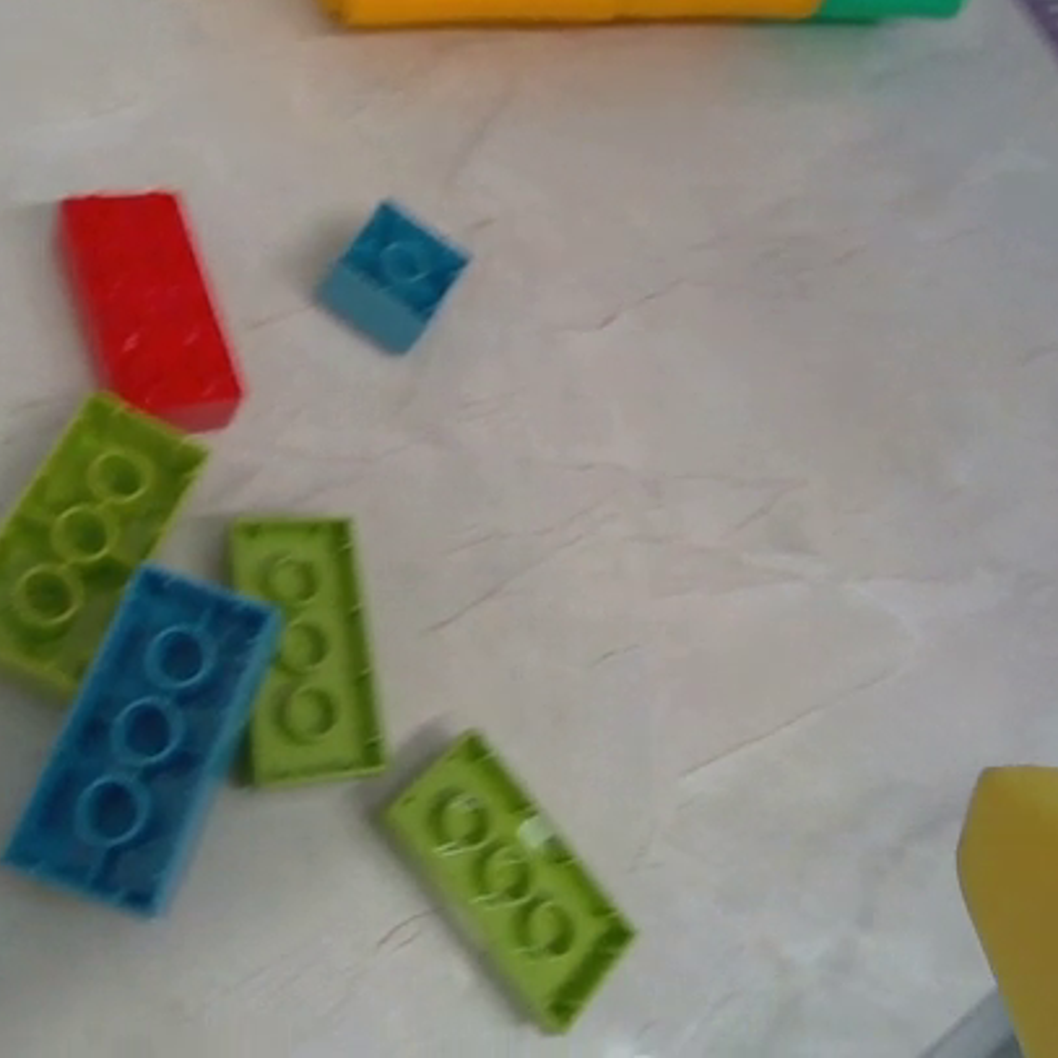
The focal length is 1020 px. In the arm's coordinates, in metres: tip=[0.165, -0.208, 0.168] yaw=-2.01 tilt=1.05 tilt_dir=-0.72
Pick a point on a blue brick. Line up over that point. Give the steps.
Blue brick: at (107, 830)
Spot straight below the gripper: (126, 944)
Gap right in the image ≈ -0.011 m
Gap up in the image ≈ 0.019 m
Image right, in the arm's axes = (cos(yaw), sin(yaw)) = (cos(-2.01), sin(-2.01)) = (-0.425, -0.905)
Image up, in the arm's axes = (-sin(yaw), cos(yaw)) = (0.905, -0.425)
Move = gap right × image right + gap up × image up = -0.011 × (-0.425, -0.905) + 0.019 × (0.905, -0.425) = (0.022, 0.002) m
New position = tip + move = (0.165, -0.208) + (0.022, 0.002) = (0.187, -0.206) m
Length of the move = √(0.022² + 0.002²) = 0.022 m
Lined up before moving (within 0.02 m)? 0.022 ≥ 0.02, so no
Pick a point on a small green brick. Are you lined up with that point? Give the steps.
Small green brick: at (32, 609)
Spot straight below the gripper: (126, 944)
Gap right in the image ≈ -0.032 m
Gap up in the image ≈ 0.062 m
Image right, in the arm's axes = (cos(yaw), sin(yaw)) = (cos(-2.01), sin(-2.01)) = (-0.425, -0.905)
Image up, in the arm's axes = (-sin(yaw), cos(yaw)) = (0.905, -0.425)
Move = gap right × image right + gap up × image up = -0.032 × (-0.425, -0.905) + 0.062 × (0.905, -0.425) = (0.070, 0.003) m
New position = tip + move = (0.165, -0.208) + (0.070, 0.003) = (0.235, -0.205) m
Length of the move = √(0.070² + 0.003²) = 0.070 m
Lined up (within 0.02 m)? 0.070 ≥ 0.02, so no
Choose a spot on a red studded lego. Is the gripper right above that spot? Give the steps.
Red studded lego: at (136, 276)
Spot straight below the gripper: (126, 944)
Gap right in the image ≈ -0.024 m
Gap up in the image ≈ 0.151 m
Image right, in the arm's axes = (cos(yaw), sin(yaw)) = (cos(-2.01), sin(-2.01)) = (-0.425, -0.905)
Image up, in the arm's axes = (-sin(yaw), cos(yaw)) = (0.905, -0.425)
Move = gap right × image right + gap up × image up = -0.024 × (-0.425, -0.905) + 0.151 × (0.905, -0.425) = (0.147, -0.042) m
New position = tip + move = (0.165, -0.208) + (0.147, -0.042) = (0.312, -0.250) m
Length of the move = √(0.147² + (-0.042)²) = 0.153 m
Lined up (within 0.02 m)? 0.153 ≥ 0.02, so no
